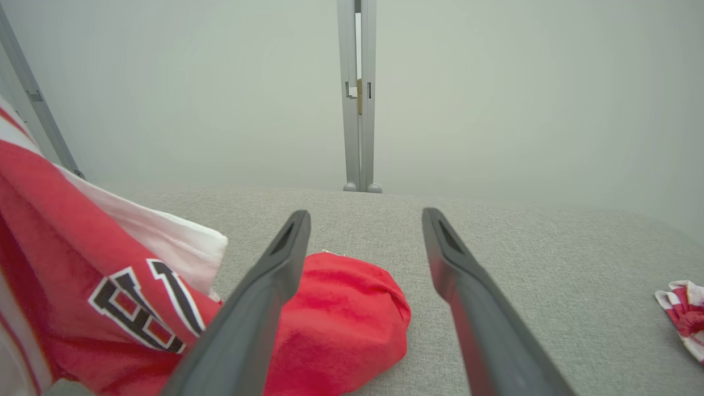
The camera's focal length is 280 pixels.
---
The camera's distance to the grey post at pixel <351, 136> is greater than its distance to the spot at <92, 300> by 581 millimeters.
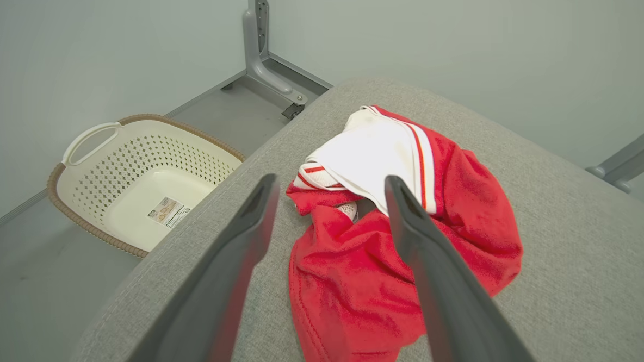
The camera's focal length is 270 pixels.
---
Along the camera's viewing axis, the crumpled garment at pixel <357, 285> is 170 millimeters out.
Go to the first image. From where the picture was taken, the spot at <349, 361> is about 168 millimeters away.
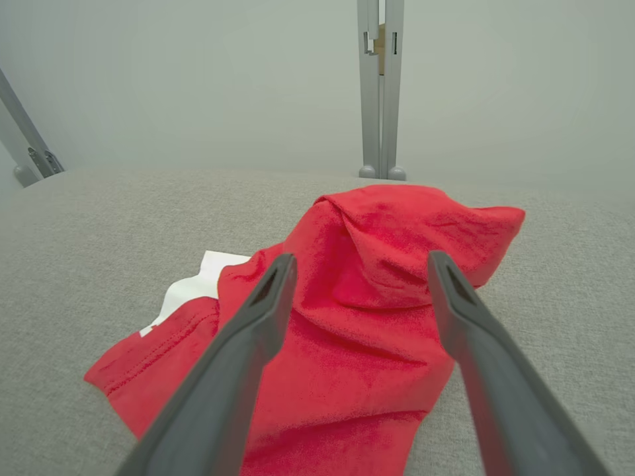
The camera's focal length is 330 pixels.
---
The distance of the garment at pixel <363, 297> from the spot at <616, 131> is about 662 millimeters.
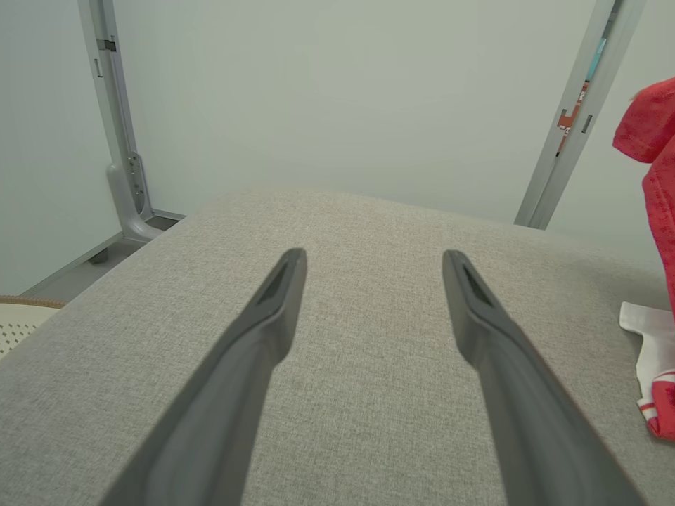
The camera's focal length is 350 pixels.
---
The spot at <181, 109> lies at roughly 818 millimeters from the camera.
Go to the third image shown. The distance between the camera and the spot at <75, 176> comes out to 546 millimeters.
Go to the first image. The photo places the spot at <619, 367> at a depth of 199 millimeters.
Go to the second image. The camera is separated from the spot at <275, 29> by 794 millimeters.
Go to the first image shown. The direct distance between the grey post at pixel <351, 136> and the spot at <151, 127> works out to 600 millimeters.
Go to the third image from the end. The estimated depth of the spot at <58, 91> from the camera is 392 millimeters.
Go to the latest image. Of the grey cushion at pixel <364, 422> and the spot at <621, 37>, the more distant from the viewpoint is the spot at <621, 37>.
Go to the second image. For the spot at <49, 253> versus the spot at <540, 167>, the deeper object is the spot at <49, 253>.
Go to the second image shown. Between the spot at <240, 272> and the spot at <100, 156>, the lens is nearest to the spot at <240, 272>.
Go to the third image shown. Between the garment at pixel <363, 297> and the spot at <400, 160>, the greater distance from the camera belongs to the spot at <400, 160>.
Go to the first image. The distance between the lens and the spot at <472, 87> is 603 millimeters.
